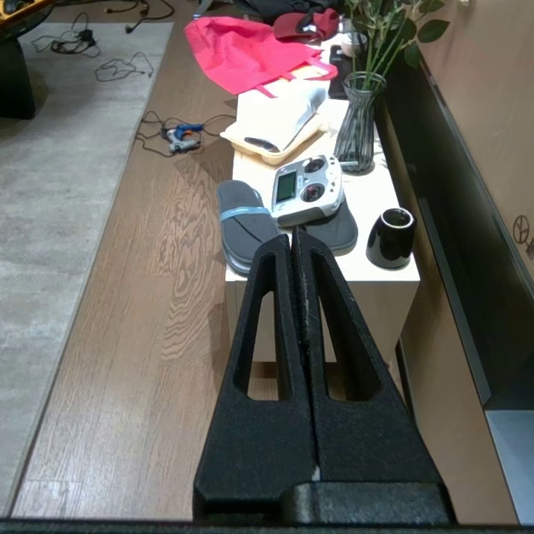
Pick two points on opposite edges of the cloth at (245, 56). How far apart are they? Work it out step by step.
Real size ≈ 39.9 cm
Endpoints: (193, 54), (319, 59)
Size in pixels = √((319 − 193)² + (59 − 54)²) = 126 px
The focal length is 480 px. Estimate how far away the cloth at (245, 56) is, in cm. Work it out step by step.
Depth = focal length × real size / size in pixels = 480 × 39.9 / 126 = 152.0 cm
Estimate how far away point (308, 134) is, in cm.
120.4
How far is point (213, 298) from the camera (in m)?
1.39
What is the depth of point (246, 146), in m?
1.15
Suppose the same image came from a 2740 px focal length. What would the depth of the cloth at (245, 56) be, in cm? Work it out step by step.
Depth = focal length × real size / size in pixels = 2740 × 39.9 / 126 = 867.7 cm
